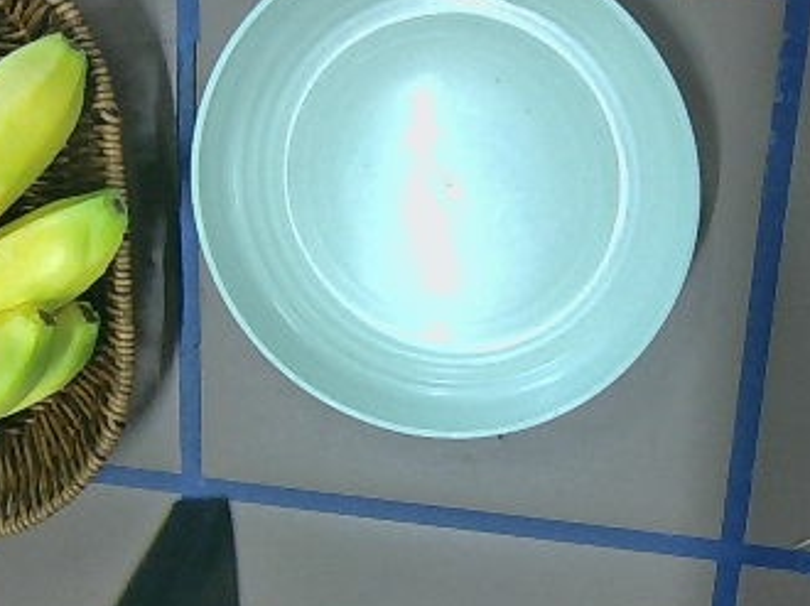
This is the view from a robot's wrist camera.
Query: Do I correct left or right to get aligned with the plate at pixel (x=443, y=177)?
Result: left
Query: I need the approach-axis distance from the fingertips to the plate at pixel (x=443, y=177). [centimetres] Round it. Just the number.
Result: 30
